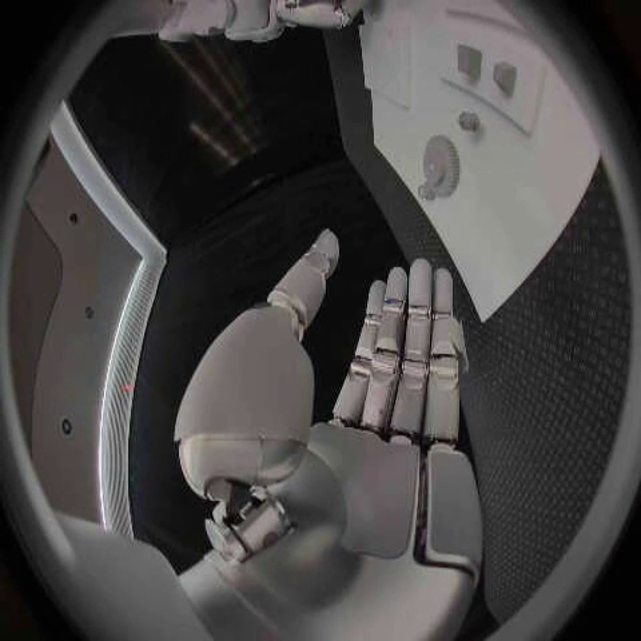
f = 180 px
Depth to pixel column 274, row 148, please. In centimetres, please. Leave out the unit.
96.4
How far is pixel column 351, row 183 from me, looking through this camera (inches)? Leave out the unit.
38.9
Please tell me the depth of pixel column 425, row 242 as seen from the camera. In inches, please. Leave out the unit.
10.1
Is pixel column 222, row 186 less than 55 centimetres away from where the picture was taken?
no
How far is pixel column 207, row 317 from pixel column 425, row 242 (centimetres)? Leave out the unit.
94.3
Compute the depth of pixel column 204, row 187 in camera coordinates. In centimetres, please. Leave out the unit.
98.9
